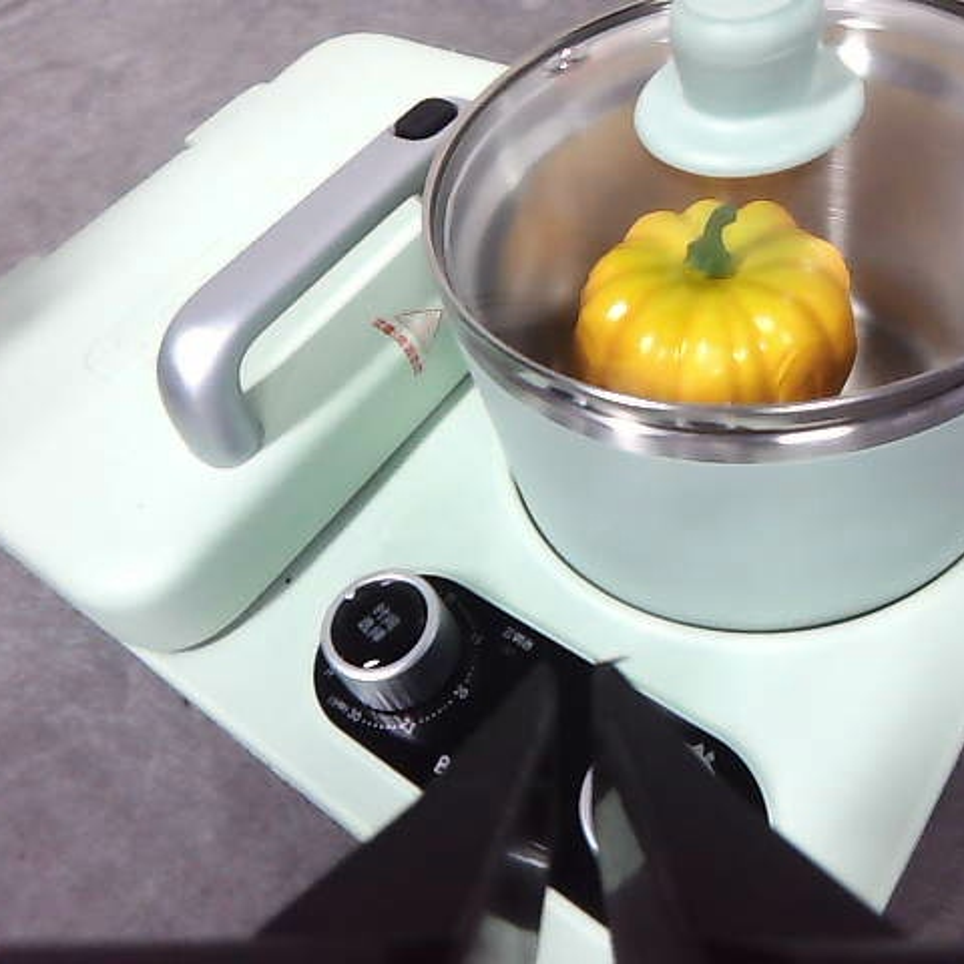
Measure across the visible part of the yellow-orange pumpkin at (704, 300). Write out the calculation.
Physical size ≈ 7.7 cm
Edge pixels: (578, 295), (853, 306)
Size in pixels = √((853 − 578)² + (306 − 295)²) = 275 px
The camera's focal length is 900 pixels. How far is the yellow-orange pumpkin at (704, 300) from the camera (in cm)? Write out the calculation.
Distance from the camera = focal length × physical size ÷ size in pixels = 900 × 7.7 ÷ 275 = 25.2 cm
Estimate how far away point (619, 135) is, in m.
0.262
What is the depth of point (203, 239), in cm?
33.0
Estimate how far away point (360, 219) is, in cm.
26.4
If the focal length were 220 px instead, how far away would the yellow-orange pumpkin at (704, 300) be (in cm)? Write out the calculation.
Distance from the camera = focal length × physical size ÷ size in pixels = 220 × 7.7 ÷ 275 = 6.2 cm
